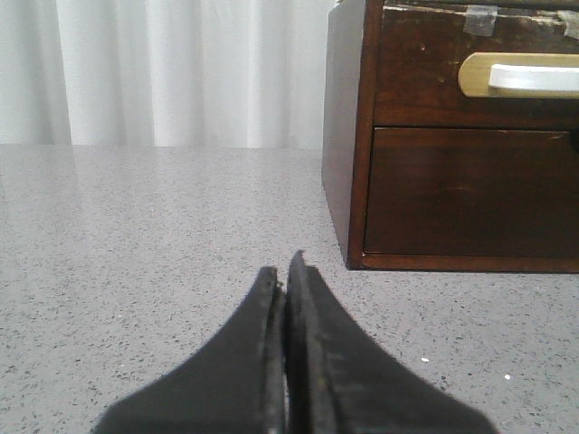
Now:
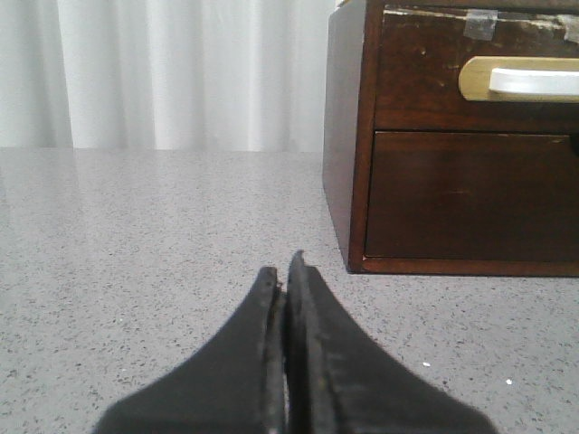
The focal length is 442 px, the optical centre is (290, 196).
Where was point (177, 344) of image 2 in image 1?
[176, 339]
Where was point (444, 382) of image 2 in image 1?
[443, 378]
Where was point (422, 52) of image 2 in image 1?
[422, 48]
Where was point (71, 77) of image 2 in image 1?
[69, 73]
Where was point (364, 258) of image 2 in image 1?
[363, 254]
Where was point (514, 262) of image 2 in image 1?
[513, 259]
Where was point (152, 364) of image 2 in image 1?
[151, 360]
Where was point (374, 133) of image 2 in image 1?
[374, 129]
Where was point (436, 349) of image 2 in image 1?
[435, 345]
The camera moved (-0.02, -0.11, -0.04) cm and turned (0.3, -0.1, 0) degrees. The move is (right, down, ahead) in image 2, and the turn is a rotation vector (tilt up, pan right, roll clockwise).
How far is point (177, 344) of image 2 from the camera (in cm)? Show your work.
Same point in image 1: (176, 339)
Lens distortion: small
Without the rotation = (176, 339) rotated by (-0.3, 0.1, 0) degrees = (177, 341)
Shift in y = 341 - 344 = -3 px, too small to triangulate
Depth ≈ 26.6 cm
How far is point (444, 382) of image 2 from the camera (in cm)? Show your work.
Same point in image 1: (443, 378)
Lens distortion: small
Without the rotation = (443, 378) rotated by (-0.3, 0.1, 0) degrees = (444, 381)
Shift in y = 381 - 382 = -1 px, too small to triangulate
Depth ≈ 23.9 cm
